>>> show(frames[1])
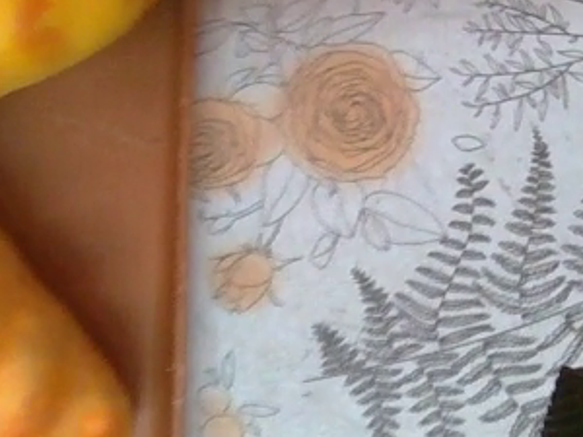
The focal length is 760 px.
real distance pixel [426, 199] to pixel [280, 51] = 6.0 centimeters
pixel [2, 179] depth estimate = 20.7 centimeters
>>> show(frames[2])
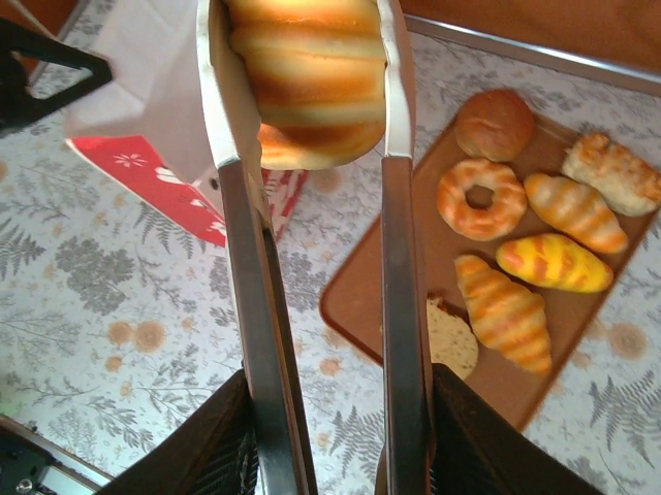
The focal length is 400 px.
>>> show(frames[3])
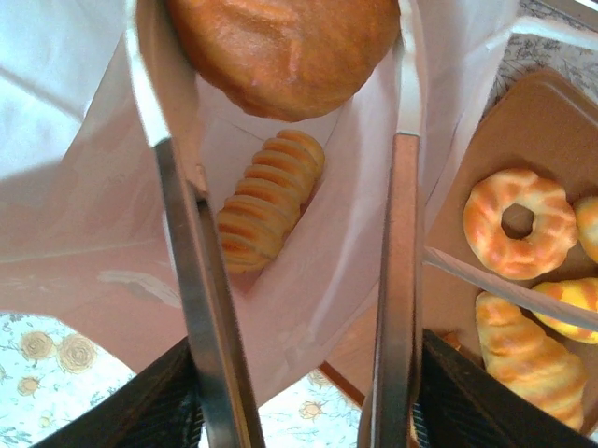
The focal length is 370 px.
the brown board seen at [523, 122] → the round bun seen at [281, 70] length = 34.5 centimeters
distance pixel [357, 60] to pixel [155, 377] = 11.2 centimeters
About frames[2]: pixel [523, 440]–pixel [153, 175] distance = 33.5 centimeters
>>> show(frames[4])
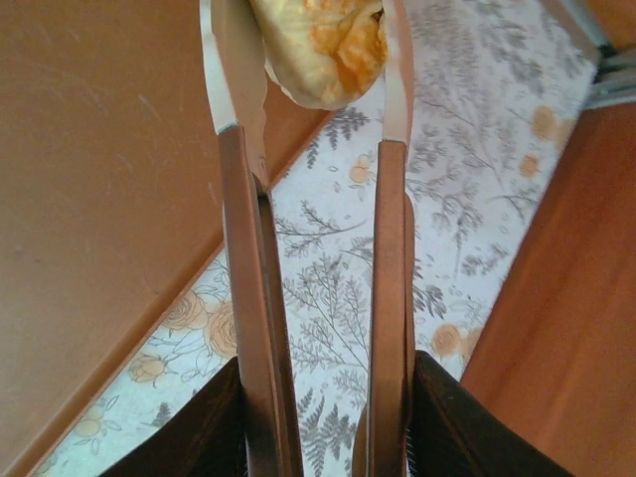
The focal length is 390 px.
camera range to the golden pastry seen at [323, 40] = 10.6 centimeters
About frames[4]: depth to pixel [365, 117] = 26.0 centimeters
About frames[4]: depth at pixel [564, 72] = 33.0 centimeters
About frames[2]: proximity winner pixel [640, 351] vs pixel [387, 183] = pixel [387, 183]
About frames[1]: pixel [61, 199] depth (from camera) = 20.9 centimeters
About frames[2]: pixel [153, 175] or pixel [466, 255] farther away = pixel [466, 255]
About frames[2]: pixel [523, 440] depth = 5.9 centimeters
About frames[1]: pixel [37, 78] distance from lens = 19.7 centimeters
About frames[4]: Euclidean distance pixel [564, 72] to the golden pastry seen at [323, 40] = 32.1 centimeters
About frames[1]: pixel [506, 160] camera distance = 22.6 centimeters
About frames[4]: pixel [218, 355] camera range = 24.3 centimeters
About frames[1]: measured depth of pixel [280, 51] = 21.9 centimeters
